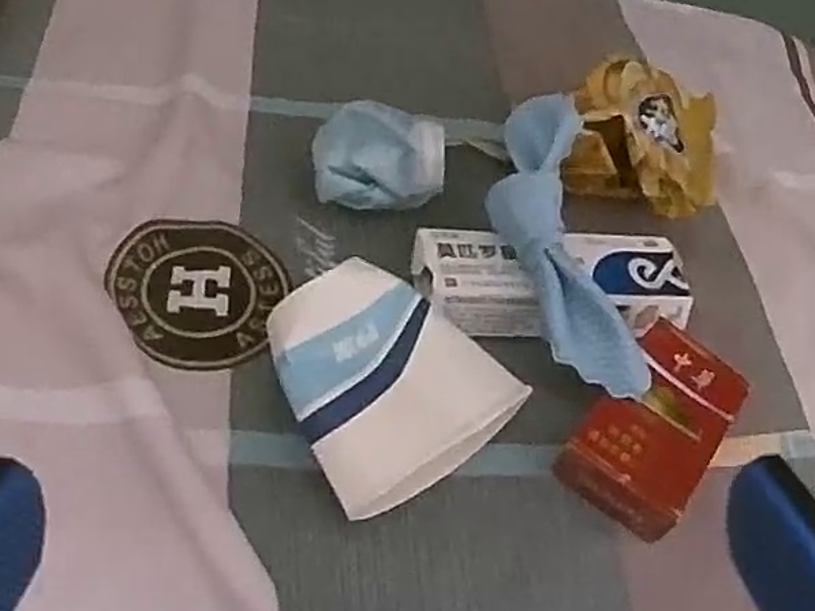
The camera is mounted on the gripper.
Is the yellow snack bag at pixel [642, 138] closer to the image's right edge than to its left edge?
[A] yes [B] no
A
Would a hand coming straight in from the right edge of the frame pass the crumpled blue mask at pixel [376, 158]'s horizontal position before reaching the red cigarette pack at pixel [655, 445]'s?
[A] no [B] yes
A
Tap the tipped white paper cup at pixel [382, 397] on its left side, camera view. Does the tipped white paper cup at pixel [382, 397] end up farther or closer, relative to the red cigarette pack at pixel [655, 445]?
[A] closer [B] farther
A
